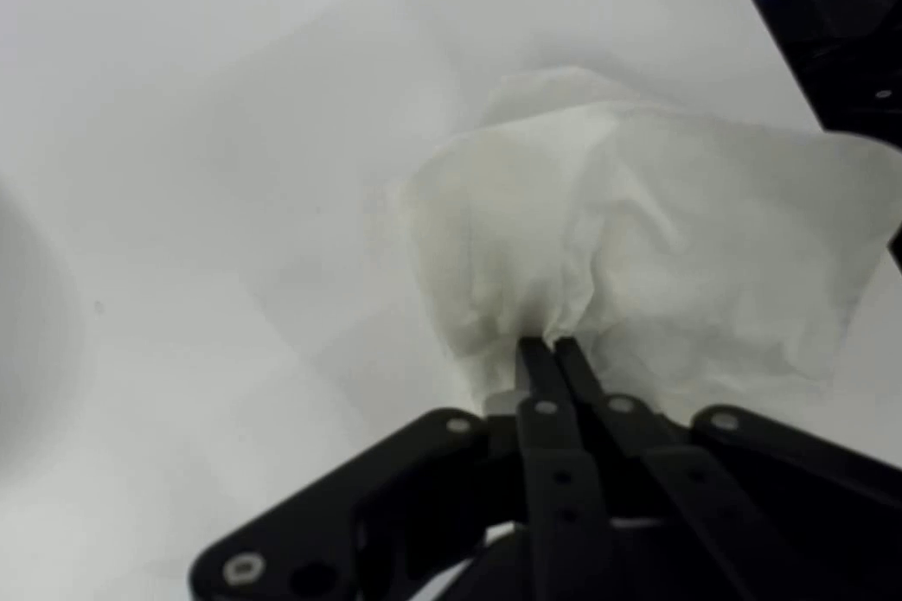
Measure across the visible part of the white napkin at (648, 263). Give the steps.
Actual span ≈ 12.6 cm
Edges: (401, 203), (851, 312)
Span in pixels = √((851 - 401)² + (312 - 203)²) = 463 px
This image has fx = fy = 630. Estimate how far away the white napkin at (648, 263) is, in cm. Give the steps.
Distance = focal length · actual span / span in pixels = 630 · 12.6 / 463 = 17.1 cm
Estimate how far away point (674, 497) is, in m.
0.093
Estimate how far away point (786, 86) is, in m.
0.199
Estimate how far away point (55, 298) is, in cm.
18.6
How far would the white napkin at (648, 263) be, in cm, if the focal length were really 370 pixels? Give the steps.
Distance = focal length · actual span / span in pixels = 370 · 12.6 / 463 = 10.1 cm
